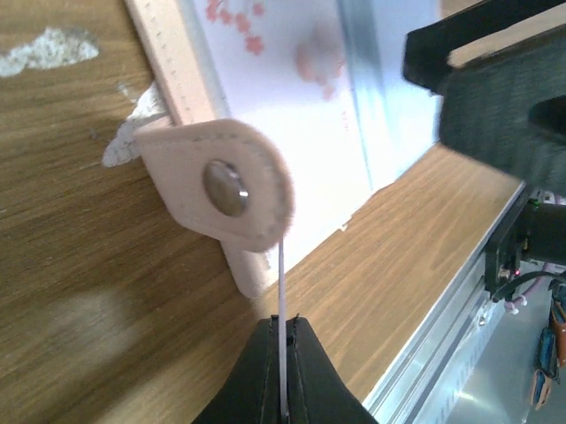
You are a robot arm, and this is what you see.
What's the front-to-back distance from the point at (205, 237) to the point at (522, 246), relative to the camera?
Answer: around 25.2cm
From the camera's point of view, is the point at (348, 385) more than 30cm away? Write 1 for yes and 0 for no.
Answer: 0
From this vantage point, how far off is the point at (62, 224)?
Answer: around 7.6cm
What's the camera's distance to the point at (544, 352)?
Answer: around 64.3cm
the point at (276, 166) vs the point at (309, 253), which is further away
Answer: the point at (309, 253)
